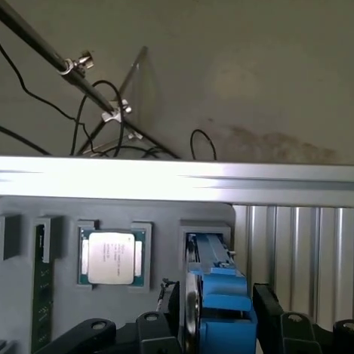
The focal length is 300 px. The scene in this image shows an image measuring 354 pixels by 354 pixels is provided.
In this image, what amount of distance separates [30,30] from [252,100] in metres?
0.885

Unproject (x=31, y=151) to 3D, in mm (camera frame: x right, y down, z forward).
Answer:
(-539, -92, 1124)

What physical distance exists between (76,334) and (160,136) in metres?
1.026

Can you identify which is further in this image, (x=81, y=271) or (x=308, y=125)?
(x=308, y=125)

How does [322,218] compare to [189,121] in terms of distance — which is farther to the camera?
[189,121]

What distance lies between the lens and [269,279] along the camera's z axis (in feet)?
0.846

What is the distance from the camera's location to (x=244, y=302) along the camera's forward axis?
0.096m

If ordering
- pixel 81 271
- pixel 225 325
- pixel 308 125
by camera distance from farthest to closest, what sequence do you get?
pixel 308 125 → pixel 81 271 → pixel 225 325

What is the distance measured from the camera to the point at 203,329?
0.331 ft

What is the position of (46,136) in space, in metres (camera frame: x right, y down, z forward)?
(-0.483, -0.151, 1.125)

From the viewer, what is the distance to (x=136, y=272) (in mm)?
241

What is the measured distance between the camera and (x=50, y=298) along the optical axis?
0.252m

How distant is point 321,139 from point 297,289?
958mm

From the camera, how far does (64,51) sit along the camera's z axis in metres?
1.137

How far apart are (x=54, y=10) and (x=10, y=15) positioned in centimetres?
100.3

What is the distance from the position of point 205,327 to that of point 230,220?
0.159 m

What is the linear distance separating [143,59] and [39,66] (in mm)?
391

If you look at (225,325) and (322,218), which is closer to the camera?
(225,325)

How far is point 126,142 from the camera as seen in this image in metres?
1.060

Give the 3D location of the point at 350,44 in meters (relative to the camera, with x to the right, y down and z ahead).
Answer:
(0.665, -0.506, 1.101)

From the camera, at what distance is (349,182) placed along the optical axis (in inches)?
10.18

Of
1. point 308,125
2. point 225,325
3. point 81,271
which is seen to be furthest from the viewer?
point 308,125

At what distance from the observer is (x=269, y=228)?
0.853ft
